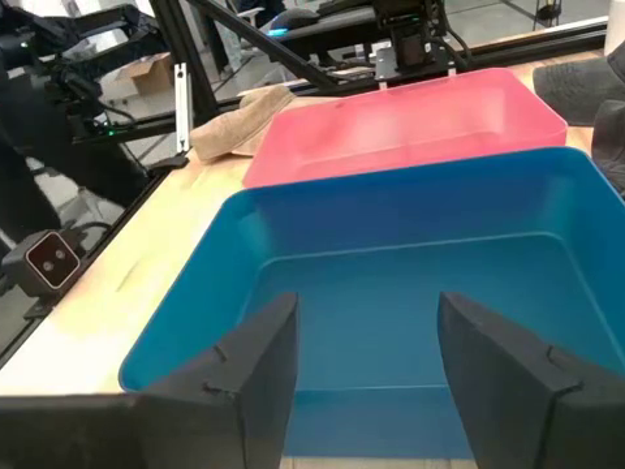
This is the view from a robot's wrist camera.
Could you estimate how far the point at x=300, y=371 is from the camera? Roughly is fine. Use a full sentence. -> The point at x=300, y=371 is at a depth of 27 centimetres.
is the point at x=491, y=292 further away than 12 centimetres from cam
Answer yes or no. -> yes
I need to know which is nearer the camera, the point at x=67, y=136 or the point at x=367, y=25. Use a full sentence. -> Between the point at x=67, y=136 and the point at x=367, y=25, the one closer to the camera is the point at x=67, y=136.
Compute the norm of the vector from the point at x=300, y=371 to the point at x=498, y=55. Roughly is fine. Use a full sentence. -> The straight-line distance between the point at x=300, y=371 and the point at x=498, y=55 is 62 centimetres.
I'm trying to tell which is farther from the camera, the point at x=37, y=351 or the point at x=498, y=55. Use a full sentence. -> Checking the point at x=37, y=351 against the point at x=498, y=55, the farther from the camera turns out to be the point at x=498, y=55.
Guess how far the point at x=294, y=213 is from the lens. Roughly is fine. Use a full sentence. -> Looking through the camera, the point at x=294, y=213 is about 34 centimetres away.
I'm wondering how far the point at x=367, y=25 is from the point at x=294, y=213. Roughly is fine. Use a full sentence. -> The point at x=294, y=213 and the point at x=367, y=25 are 82 centimetres apart.
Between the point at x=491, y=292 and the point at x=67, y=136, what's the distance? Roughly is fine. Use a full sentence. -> The Euclidean distance from the point at x=491, y=292 to the point at x=67, y=136 measures 84 centimetres.
